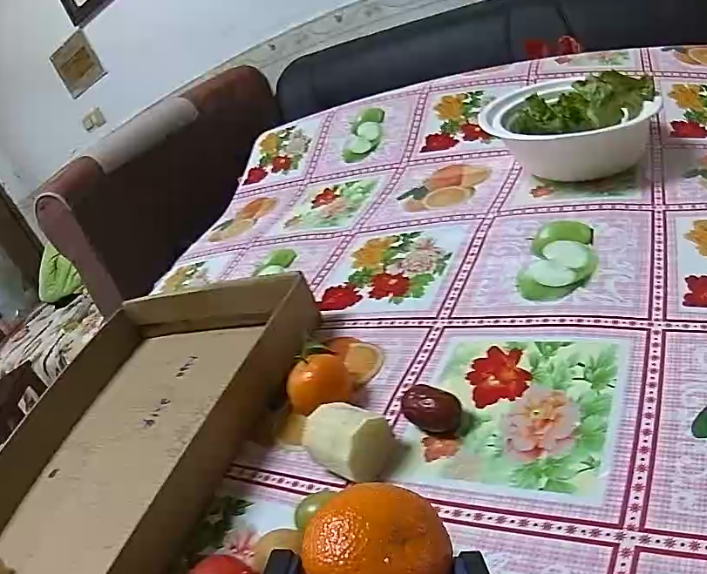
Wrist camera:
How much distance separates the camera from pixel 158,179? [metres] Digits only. 1.526
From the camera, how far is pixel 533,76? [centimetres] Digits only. 52.4
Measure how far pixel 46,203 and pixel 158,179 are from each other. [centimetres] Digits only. 34.7
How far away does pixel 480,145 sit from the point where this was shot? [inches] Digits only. 19.8
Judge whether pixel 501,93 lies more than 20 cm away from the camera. Yep
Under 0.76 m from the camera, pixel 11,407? Nope
